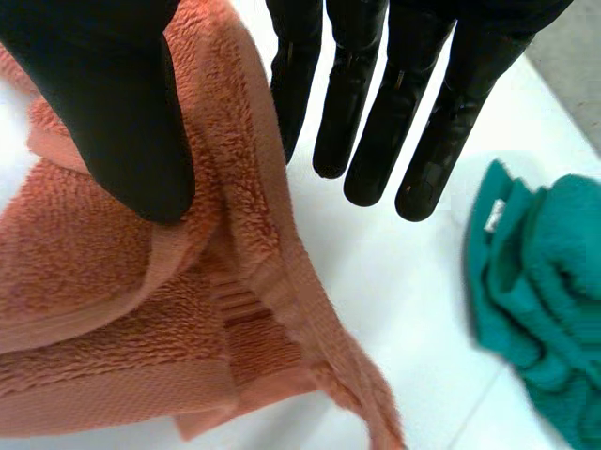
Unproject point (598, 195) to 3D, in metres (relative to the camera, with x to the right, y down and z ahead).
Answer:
(0.275, -0.024, 0.334)

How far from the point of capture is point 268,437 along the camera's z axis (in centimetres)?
19.2

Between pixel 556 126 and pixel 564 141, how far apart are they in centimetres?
2.4

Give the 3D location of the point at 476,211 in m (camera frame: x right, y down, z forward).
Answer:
(0.165, -0.010, 0.339)

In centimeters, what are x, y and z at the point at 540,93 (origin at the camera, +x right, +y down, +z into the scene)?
(35.4, -18.8, 53.3)

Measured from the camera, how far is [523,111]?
1.568ft

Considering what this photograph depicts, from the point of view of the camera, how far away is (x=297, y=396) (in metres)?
0.204

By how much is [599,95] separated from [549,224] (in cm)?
39.3

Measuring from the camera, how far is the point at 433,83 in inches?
15.45

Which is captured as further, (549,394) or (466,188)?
(466,188)

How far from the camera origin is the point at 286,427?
19.7cm

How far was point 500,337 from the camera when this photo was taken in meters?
0.264

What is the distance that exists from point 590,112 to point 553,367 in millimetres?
456

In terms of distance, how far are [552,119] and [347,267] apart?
0.452 meters

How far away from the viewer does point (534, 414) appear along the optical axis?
28.3 cm

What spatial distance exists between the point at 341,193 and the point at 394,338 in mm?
109

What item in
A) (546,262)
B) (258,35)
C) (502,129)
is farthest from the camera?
(502,129)

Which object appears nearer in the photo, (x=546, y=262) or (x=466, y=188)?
(x=546, y=262)

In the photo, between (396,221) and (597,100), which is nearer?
(396,221)

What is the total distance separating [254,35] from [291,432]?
0.285 metres

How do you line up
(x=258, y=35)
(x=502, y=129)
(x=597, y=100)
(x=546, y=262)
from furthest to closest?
1. (x=597, y=100)
2. (x=502, y=129)
3. (x=258, y=35)
4. (x=546, y=262)

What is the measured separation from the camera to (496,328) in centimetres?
26.4

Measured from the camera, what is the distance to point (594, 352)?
0.781 feet
